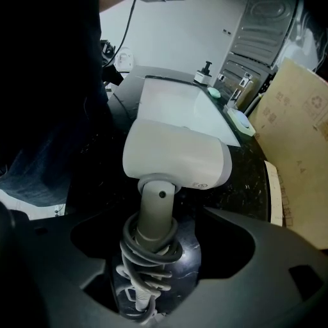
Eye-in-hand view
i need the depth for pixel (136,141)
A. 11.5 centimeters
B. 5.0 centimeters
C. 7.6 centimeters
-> C. 7.6 centimeters
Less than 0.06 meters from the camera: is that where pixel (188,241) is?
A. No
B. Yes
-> A. No
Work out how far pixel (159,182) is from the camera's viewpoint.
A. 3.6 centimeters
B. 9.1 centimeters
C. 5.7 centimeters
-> B. 9.1 centimeters
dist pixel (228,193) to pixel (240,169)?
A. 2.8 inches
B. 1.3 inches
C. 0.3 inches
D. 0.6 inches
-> A. 2.8 inches
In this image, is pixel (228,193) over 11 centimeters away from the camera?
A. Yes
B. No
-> A. Yes
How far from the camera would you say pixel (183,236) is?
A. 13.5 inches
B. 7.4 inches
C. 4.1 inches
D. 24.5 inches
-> C. 4.1 inches
